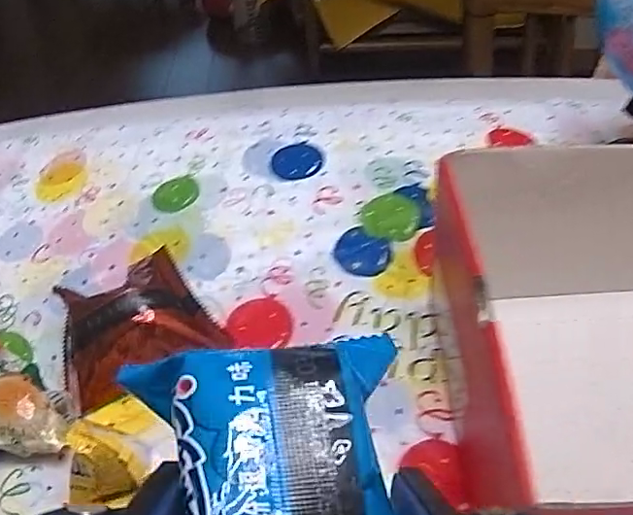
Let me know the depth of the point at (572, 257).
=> about 16.8in
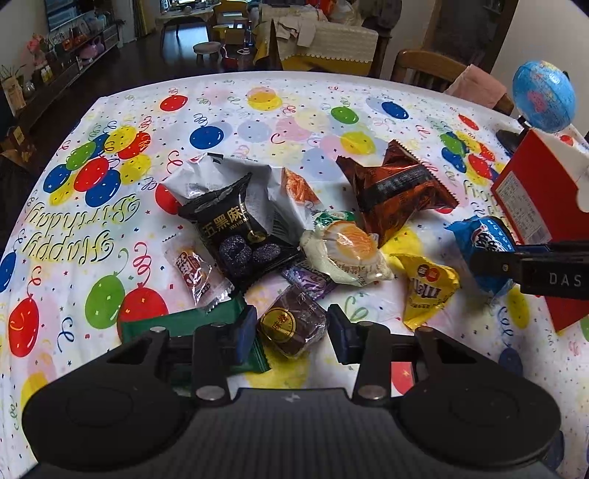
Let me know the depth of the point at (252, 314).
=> about 5.1in
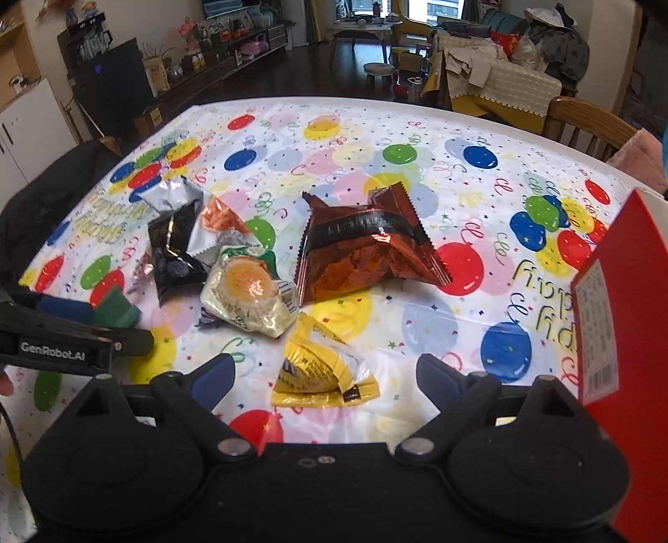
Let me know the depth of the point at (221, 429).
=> about 2.4in
